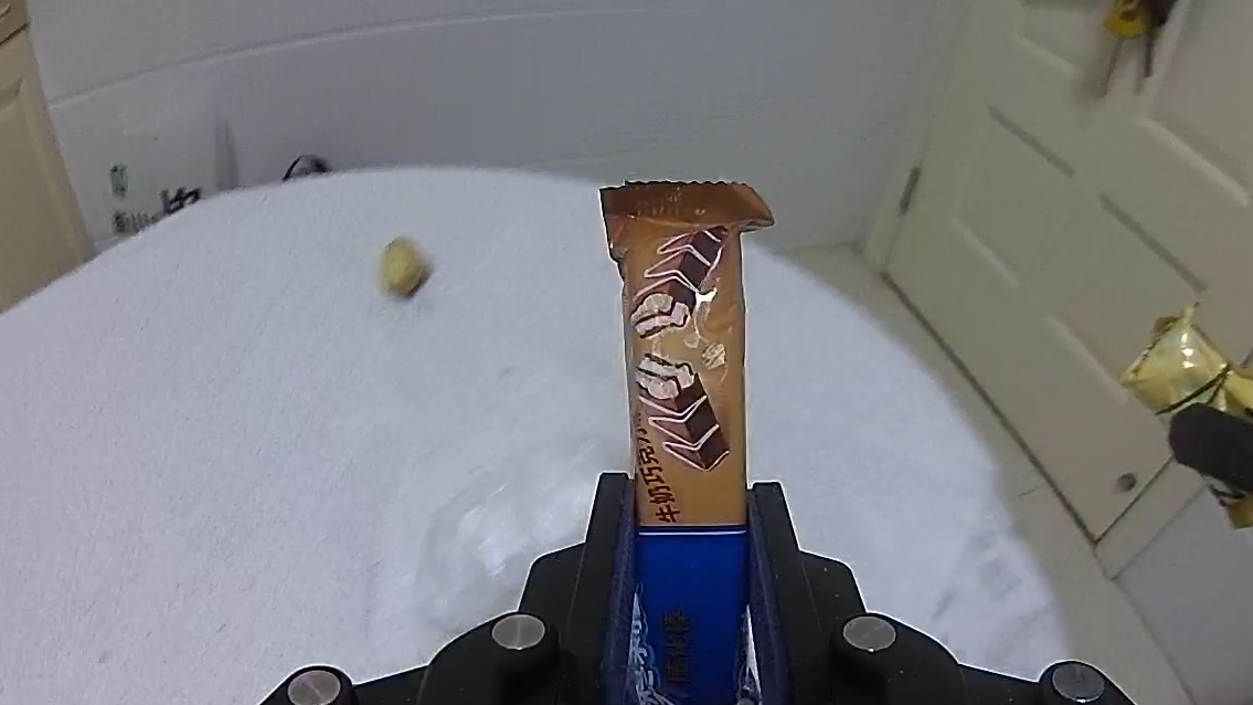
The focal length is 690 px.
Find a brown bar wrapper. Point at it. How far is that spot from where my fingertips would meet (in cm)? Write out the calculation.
Where the fingertips would meet: at (679, 483), depth ≈ 13.1 cm
Brown bar wrapper: at (673, 234), depth ≈ 10.5 cm
Forward = object depth - fingertip depth = 10.5 - 13.1 = -2.6 cm
Right of the fingertips ≈ -0.1 cm
Down from the fingertips ≈ -4.6 cm
Distance = √(forward² + right² + down²) = √((-2.6)² + (-0.1)² + (-4.6)²) = 5.3 cm
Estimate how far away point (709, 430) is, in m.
0.103
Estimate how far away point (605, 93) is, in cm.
97.2
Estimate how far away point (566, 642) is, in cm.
7.4
